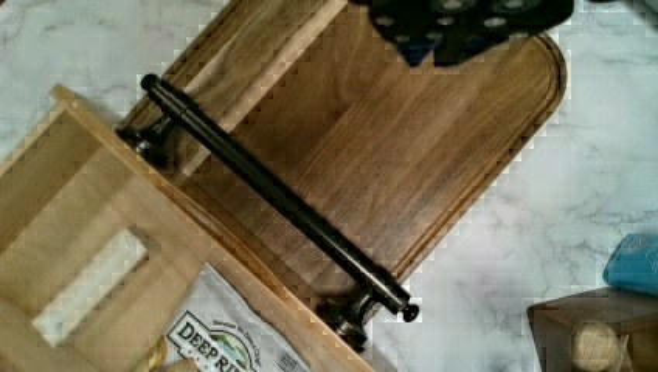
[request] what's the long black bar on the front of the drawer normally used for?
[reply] pulling the drawer open
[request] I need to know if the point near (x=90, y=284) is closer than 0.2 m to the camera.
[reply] No
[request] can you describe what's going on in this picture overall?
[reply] a light wooden drawer with a black handle sits at the lower left, with a printed bag and a pale block inside it. next to it is a brown wooden board on a marble-look surface, with a blue item and a brown wooden thing at the right edge. part of a dark gripper pokes in from the top.
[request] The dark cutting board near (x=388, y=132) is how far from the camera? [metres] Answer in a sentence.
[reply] The depth is 0.464 m.
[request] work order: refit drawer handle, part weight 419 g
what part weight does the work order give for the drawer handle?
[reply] 419 g
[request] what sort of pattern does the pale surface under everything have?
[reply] it's whitish with soft grey veins, like marble.
